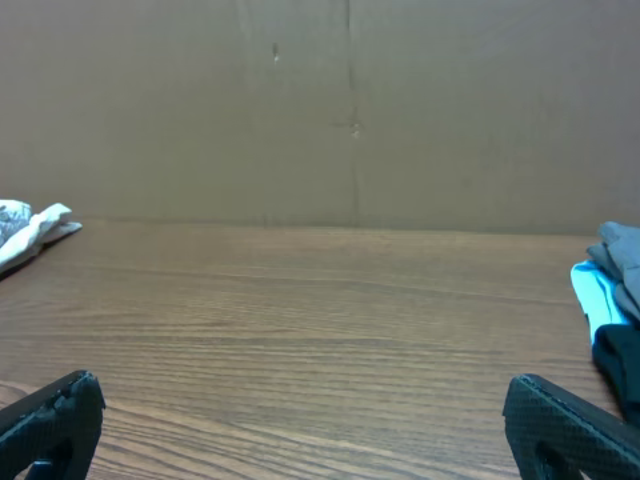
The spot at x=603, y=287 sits 45.1 cm from the camera.
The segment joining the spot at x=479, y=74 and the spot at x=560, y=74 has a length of 9.1 cm.
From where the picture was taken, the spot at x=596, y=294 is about 44.6 cm away.
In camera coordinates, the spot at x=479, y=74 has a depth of 53.8 cm.
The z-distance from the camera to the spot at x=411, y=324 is 42.6 cm.
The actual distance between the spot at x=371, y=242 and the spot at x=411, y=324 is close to 19.5 cm.
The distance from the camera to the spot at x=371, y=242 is 60.2 cm.
